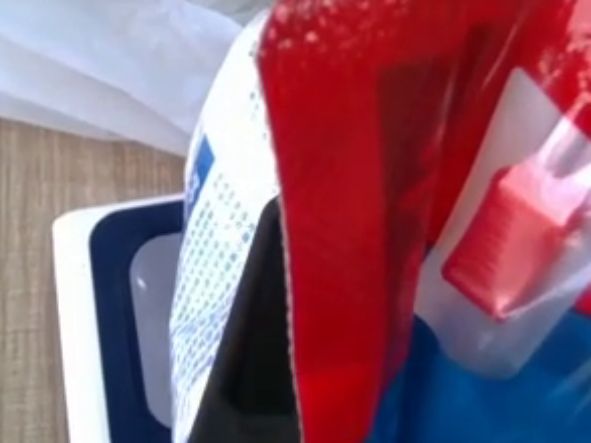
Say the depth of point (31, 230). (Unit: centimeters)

25.4

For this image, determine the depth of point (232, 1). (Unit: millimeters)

328

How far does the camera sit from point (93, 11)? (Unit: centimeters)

24.9

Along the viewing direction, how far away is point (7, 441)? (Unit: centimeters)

21.9

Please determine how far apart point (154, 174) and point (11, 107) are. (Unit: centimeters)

6.4

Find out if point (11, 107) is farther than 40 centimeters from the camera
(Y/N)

N

